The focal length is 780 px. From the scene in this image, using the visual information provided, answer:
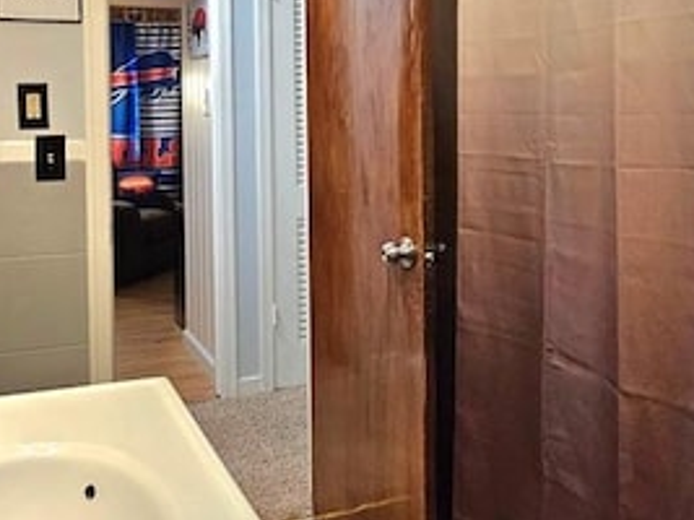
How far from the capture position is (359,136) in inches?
75.3

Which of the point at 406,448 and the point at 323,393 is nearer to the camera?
the point at 406,448

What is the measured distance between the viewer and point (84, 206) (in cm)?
194

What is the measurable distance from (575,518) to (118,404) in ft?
2.90

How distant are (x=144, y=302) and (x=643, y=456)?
4433mm

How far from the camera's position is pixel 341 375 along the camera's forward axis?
213cm

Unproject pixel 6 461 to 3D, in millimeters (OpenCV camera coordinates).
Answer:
(-454, 264, 1026)

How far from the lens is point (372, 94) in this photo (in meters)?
1.83

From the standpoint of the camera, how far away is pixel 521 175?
160 cm

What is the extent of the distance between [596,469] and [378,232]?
2.28 feet

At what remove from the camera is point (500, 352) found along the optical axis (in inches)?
67.1

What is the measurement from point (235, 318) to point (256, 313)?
9 cm

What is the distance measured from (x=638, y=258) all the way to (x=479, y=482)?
28.0 inches

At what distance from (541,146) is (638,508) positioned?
2.15 feet

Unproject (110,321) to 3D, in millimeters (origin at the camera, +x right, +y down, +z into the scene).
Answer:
(-624, 155, 2019)

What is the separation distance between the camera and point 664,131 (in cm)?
125

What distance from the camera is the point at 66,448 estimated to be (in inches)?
41.4

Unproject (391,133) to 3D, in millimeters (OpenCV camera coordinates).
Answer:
(95, -291, 1768)

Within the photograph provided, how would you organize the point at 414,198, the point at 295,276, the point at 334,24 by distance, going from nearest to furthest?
the point at 414,198, the point at 334,24, the point at 295,276

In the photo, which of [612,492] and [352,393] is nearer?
[612,492]

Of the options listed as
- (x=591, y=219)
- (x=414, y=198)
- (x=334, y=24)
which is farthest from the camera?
(x=334, y=24)

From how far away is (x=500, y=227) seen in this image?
1.67 meters

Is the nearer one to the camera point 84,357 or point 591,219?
point 591,219
